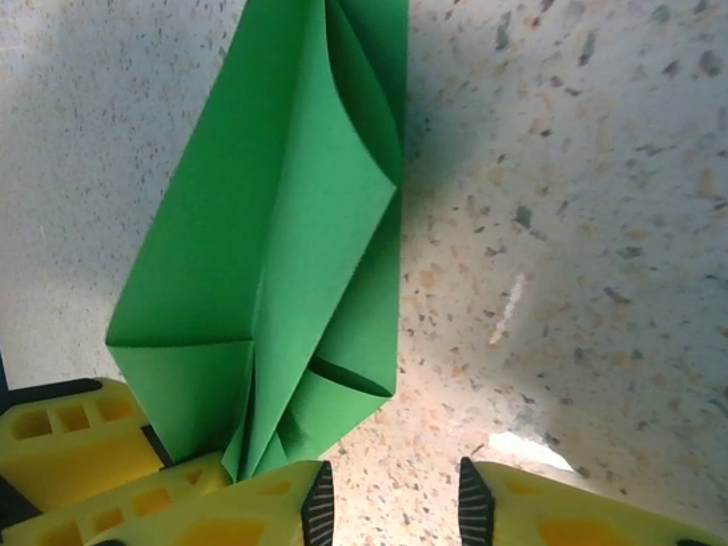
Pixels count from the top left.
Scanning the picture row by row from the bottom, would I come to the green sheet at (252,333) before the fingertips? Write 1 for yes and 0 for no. 0
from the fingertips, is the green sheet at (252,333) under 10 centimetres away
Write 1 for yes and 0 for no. 1
